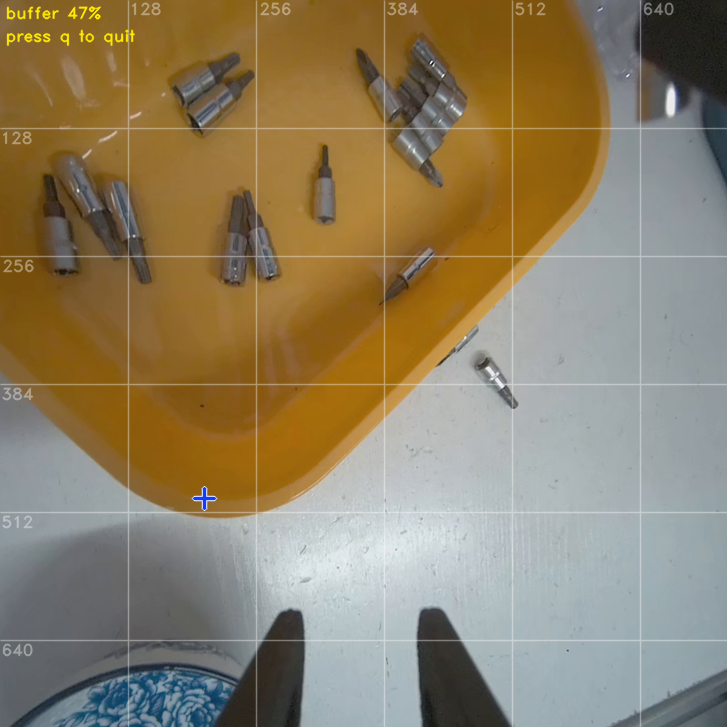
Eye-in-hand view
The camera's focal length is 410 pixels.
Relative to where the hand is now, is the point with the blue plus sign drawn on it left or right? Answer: left
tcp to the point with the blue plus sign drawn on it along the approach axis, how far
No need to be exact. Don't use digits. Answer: four centimetres
